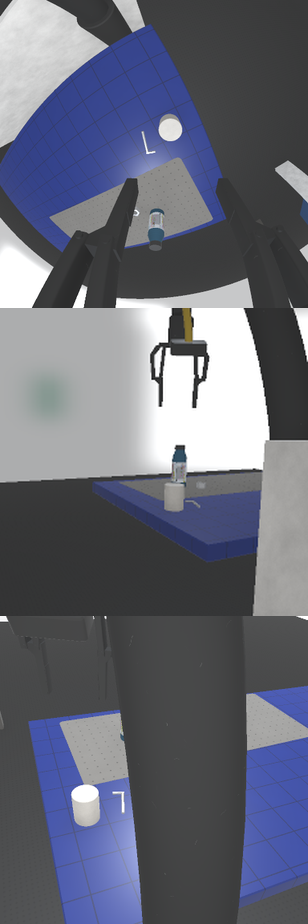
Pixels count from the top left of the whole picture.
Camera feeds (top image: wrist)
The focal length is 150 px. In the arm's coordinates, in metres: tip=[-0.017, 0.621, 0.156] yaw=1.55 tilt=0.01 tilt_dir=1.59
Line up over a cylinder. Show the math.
Cylinder: pixel (170, 127)
Spot straight below the gripper: (170, 130)
Error right in the picture ≈ -0.001 m
Error up in the picture ≈ 0.005 m
Picture right, in the arm's axes = (cos(yaw), sin(yaw)) = (cos(1.55), sin(1.55)) = (0.021, 1.000)
Picture up, in the arm's axes = (-sin(yaw), cos(yaw)) = (-1.000, 0.021)
Move = error right × picture right + error up × picture up = -0.001 × (0.021, 1.000) + 0.005 × (-1.000, 0.021) = (-0.005, -0.001) m
Target = tip + move = (-0.017, 0.621) + (-0.005, -0.001) = (-0.022, 0.620) m
Distance to move = √((-0.005)² + (-0.001)²) = 0.005 m
Already lined up (within 0.02 m)? 0.005 < 0.02, so yes
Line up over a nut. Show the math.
Nut: pixel (137, 211)
Spot straight below the gripper: (170, 130)
Error right in the picture ≈ -0.086 m
Error up in the picture ≈ -0.241 m
Picture right, in the arm's axes = (cos(yaw), sin(yaw)) = (cos(1.55), sin(1.55)) = (0.021, 1.000)
Picture up, in the arm's axes = (-sin(yaw), cos(yaw)) = (-1.000, 0.021)
Move = error right × picture right + error up × picture up = -0.086 × (0.021, 1.000) + (-0.241) × (-1.000, 0.021) = (0.239, -0.091) m
Target = tip + move = (-0.017, 0.621) + (0.239, -0.091) = (0.222, 0.530) m
Distance to move = √(0.239² + (-0.091)²) = 0.256 m
Already lined up (within 0.02 m)? 0.256 ≥ 0.02, so no
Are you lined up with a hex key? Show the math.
Hex key: pixel (145, 144)
Spot straight below the gripper: (170, 130)
Error right in the picture ≈ -0.052 m
Error up in the picture ≈ -0.045 m
Picture right, in the arm's axes = (cos(yaw), sin(yaw)) = (cos(1.55), sin(1.55)) = (0.021, 1.000)
Picture up, in the arm's axes = (-sin(yaw), cos(yaw)) = (-1.000, 0.021)
Move = error right × picture right + error up × picture up = -0.052 × (0.021, 1.000) + (-0.045) × (-1.000, 0.021) = (0.044, -0.053) m
Target = tip + move = (-0.017, 0.621) + (0.044, -0.053) = (0.027, 0.568) m
Distance to move = √(0.044² + (-0.053)²) = 0.069 m
Lined up (within 0.02 m)? 0.069 ≥ 0.02, so no
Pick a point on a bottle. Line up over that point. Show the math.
Bottle: pixel (156, 229)
Spot straight below the gripper: (170, 130)
Error right in the picture ≈ -0.031 m
Error up in the picture ≈ -0.240 m
Picture right, in the arm's axes = (cos(yaw), sin(yaw)) = (cos(1.55), sin(1.55)) = (0.021, 1.000)
Picture up, in the arm's axes = (-sin(yaw), cos(yaw)) = (-1.000, 0.021)
Move = error right × picture right + error up × picture up = -0.031 × (0.021, 1.000) + (-0.240) × (-1.000, 0.021) = (0.239, -0.036) m
Target = tip + move = (-0.017, 0.621) + (0.239, -0.036) = (0.222, 0.585) m
Distance to move = √(0.239² + (-0.036)²) = 0.242 m
Already lined up (within 0.02 m)? 0.242 ≥ 0.02, so no
